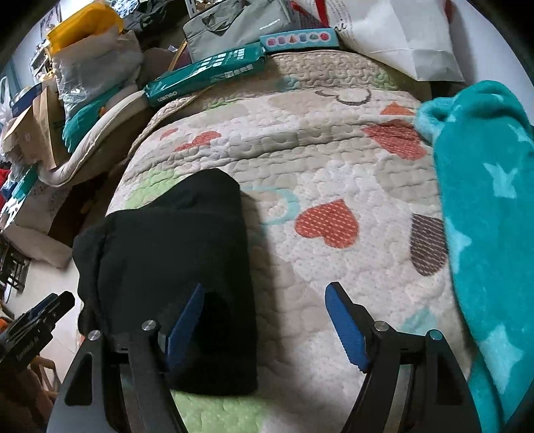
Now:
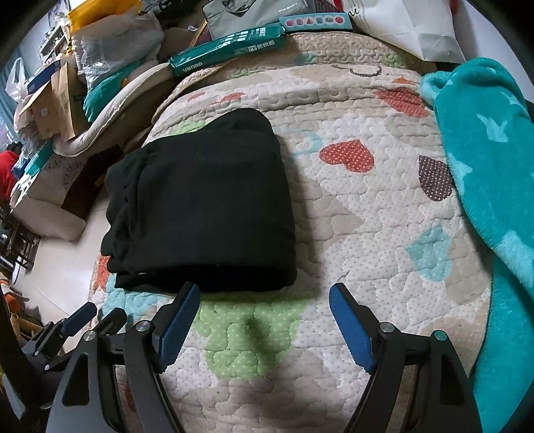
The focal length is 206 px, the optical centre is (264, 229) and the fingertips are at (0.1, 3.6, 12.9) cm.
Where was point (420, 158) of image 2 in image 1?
[413, 217]
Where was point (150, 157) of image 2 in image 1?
[107, 239]
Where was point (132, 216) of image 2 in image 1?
[96, 310]
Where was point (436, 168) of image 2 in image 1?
[430, 230]
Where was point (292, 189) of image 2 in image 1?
[260, 276]
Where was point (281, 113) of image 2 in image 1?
[255, 163]
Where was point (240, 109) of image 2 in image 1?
[201, 171]
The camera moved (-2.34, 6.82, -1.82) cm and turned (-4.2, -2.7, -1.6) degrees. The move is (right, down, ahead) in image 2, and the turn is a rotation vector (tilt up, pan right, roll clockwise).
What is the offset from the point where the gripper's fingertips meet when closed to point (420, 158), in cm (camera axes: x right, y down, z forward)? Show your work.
In image 1: (413, 217)
Lens distortion: too large to triangulate
Estimated depth: about 18.9 cm
Right of the camera: about 19.4 cm
Down from the camera: about -8.9 cm
From the fingertips = (right, down, depth) - fingertips = (19.4, -8.9, 18.9) - (0.1, 3.6, 12.9) = (19.3, -12.5, 6.0) cm
Between the fingers? no
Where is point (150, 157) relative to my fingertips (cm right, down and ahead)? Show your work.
In image 1: (107, 239)
Lens distortion: too large to triangulate
Estimated depth: about 17.6 cm
Right of the camera: about -11.6 cm
Down from the camera: about -7.4 cm
From the fingertips = (right, down, depth) - fingertips = (-11.6, -7.4, 17.6) - (0.1, 3.6, 12.9) = (-11.7, -11.0, 4.7) cm
Between the fingers? no
